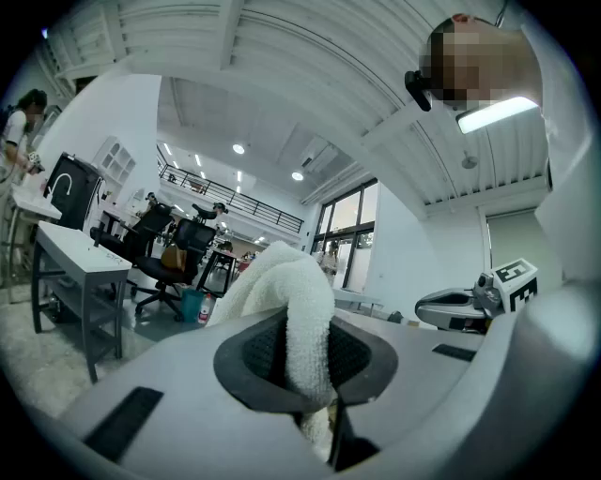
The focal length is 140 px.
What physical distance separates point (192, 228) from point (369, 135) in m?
2.54

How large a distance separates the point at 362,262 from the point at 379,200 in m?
1.91

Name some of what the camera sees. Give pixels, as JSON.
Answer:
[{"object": "cloth", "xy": [298, 309]}]

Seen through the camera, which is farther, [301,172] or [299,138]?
[301,172]

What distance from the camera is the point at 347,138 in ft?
4.77

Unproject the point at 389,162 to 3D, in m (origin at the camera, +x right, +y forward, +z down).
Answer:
(1.312, 1.749, -1.135)

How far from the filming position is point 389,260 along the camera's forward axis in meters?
2.89

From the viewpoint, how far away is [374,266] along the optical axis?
3181 millimetres

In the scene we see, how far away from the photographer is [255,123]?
4.65m

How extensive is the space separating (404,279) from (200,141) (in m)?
9.62

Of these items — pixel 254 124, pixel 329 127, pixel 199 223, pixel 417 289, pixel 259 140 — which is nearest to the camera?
pixel 329 127

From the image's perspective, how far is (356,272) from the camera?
4101 millimetres

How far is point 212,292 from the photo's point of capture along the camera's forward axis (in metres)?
2.14

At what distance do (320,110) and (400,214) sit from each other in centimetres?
292.2

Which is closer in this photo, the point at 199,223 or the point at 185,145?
the point at 199,223

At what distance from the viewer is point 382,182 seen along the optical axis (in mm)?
1943

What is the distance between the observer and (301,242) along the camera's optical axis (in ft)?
23.40

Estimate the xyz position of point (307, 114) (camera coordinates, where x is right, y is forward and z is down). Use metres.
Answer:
(0.077, 1.285, -1.395)
